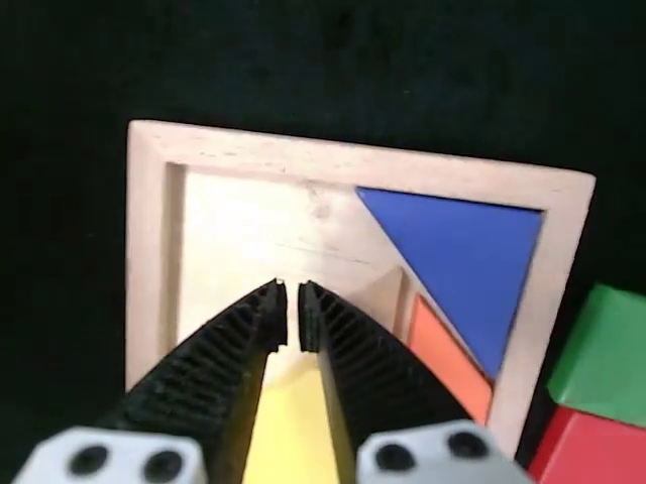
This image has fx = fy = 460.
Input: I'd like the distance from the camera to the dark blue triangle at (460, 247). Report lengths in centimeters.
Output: I'd estimate 12.9 centimeters.
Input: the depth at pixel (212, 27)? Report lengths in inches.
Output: Estimated at 5.0 inches.
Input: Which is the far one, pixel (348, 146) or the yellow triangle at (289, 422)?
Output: The yellow triangle at (289, 422) is farther.
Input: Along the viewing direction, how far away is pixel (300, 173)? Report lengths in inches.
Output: Estimated at 5.0 inches.
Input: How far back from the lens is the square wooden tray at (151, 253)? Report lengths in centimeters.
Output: I'd say 13.6 centimeters.
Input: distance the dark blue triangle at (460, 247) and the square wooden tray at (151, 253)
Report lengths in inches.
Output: Somewhere around 3.5 inches.
